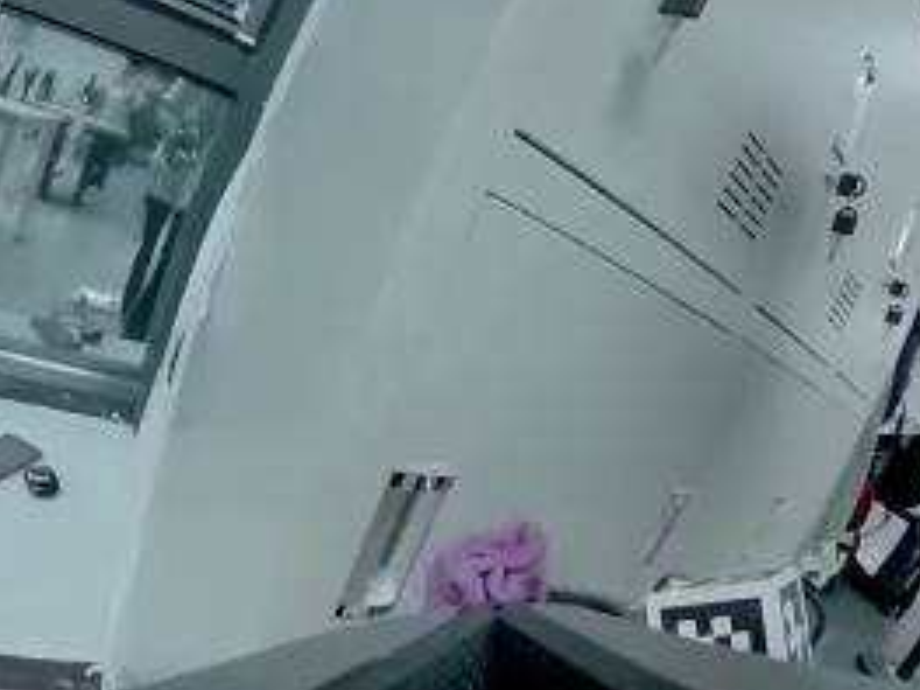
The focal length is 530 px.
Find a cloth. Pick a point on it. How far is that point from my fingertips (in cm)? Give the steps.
Where the fingertips would meet: pixel (529, 592), depth ≈ 11.0 cm
Cloth: pixel (501, 562), depth ≈ 31.2 cm
Forward = object depth − fingertip depth = 31.2 − 11.0 = 20.2 cm
Right of the fingertips ≈ -0.3 cm
Down from the fingertips ≈ 7.8 cm
Straight-line distance = √(forward² + right² + down²) = √(20.2² + (-0.3)² + 7.8²) = 21.7 cm
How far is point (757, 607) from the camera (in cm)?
22.3
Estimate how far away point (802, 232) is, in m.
0.43
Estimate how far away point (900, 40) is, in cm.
44.0
